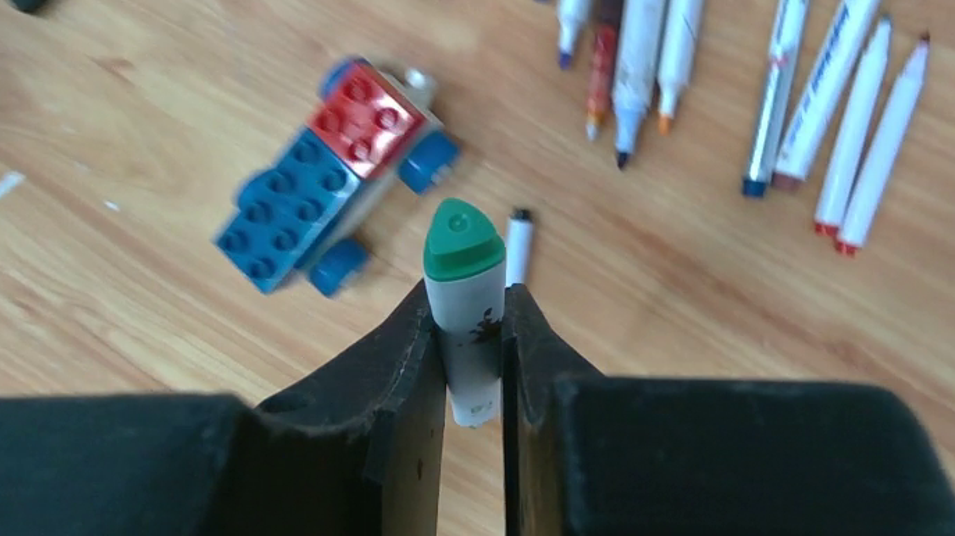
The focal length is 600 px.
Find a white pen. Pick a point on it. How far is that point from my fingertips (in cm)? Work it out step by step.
Where the fingertips would meet: at (474, 293), depth ≈ 14.9 cm
White pen: at (908, 86), depth ≈ 22.2 cm
Ahead = object depth − fingertip depth = 22.2 − 14.9 = 7.3 cm
Right of the fingertips ≈ 16.0 cm
Down from the fingertips ≈ -6.9 cm
Straight-line distance = √(ahead² + right² + down²) = √(7.3² + 16.0² + (-6.9)²) = 18.9 cm
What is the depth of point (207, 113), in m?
0.290
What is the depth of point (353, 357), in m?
0.093
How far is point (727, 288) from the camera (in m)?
0.248
